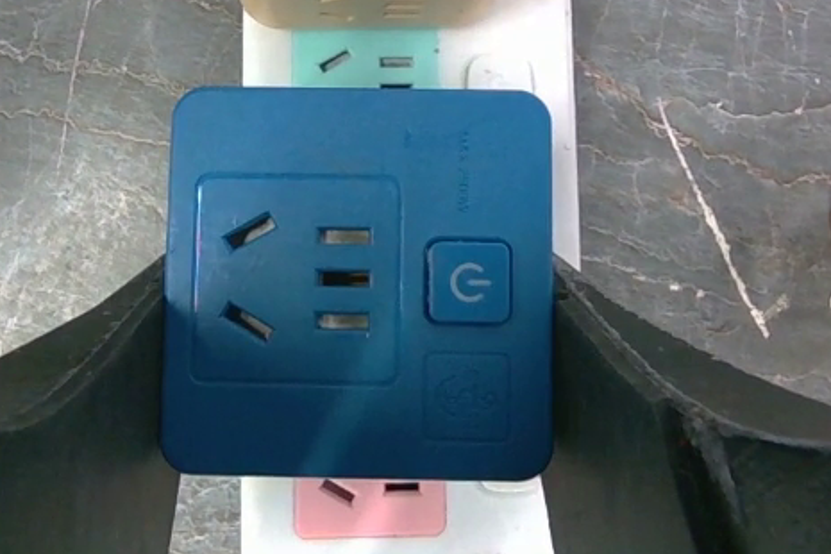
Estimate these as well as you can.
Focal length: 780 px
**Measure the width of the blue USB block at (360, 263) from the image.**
Around 5.8 cm, I'd say.

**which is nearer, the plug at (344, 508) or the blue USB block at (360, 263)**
The blue USB block is closer to the camera.

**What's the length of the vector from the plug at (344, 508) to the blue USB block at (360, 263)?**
That's roughly 8.8 cm.

